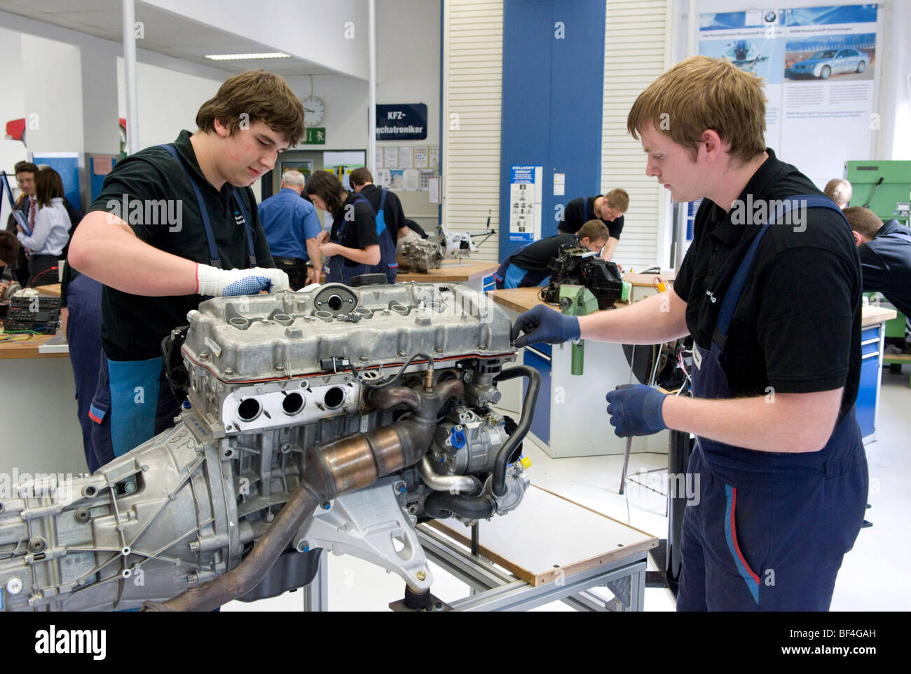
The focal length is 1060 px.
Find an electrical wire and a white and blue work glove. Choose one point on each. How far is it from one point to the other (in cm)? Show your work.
Electrical wire: pixel (391, 379), depth ≈ 224.0 cm
White and blue work glove: pixel (237, 281), depth ≈ 243.0 cm
Offset in the image plane ≈ 42.2 cm
Depth offset = 243.0 - 224.0 = 19.0 cm
Distance = √(offset in the image plane² + depth offset²) = √(42.2² + 19.0²) = 46.3 cm
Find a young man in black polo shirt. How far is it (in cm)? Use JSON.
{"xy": [745, 353], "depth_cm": 219.0}
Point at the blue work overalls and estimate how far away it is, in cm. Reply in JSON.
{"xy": [768, 498], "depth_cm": 219.5}
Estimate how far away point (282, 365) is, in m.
2.137
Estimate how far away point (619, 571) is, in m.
2.556
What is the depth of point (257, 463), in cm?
227.3
